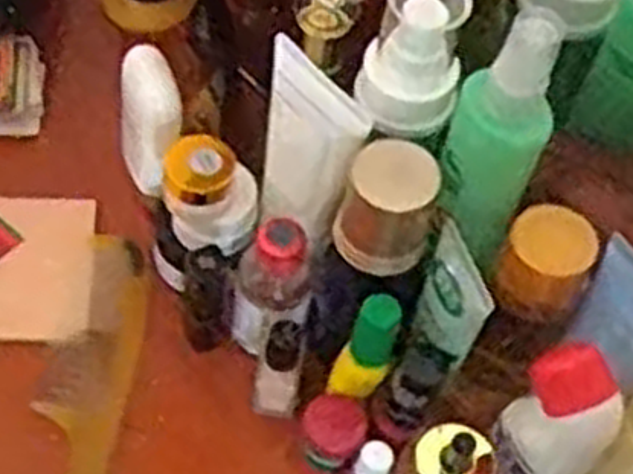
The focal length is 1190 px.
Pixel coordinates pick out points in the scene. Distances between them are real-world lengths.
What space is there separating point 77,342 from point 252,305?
97mm

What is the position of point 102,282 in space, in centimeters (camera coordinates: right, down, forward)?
(-11.1, 2.4, 61.3)

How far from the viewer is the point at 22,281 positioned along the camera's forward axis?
2.012ft

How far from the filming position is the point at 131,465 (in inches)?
22.61

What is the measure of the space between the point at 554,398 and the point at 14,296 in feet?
0.930

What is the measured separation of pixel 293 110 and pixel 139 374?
0.519 feet

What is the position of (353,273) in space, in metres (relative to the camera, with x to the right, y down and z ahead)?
(0.016, 0.016, 0.538)

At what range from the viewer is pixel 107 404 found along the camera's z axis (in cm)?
59.3

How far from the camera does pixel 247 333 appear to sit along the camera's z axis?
58.2cm

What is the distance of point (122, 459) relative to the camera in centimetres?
57.5

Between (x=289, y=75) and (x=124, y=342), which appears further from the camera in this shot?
(x=124, y=342)

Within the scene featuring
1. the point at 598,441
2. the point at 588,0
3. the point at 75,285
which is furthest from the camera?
the point at 75,285

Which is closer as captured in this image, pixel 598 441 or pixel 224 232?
pixel 598 441

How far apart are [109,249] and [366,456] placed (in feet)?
0.607

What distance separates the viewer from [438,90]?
51.8cm

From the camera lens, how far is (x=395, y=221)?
0.511m

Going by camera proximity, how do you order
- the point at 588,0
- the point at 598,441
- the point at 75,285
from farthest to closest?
the point at 75,285 > the point at 588,0 > the point at 598,441

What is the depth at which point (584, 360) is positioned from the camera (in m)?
0.475

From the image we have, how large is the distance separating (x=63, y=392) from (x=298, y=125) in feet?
0.601

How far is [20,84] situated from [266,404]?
0.765 ft

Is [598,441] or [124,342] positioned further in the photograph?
[124,342]

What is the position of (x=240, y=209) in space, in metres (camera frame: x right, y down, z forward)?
(-0.037, -0.013, 0.575)

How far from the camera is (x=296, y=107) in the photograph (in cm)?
53.9
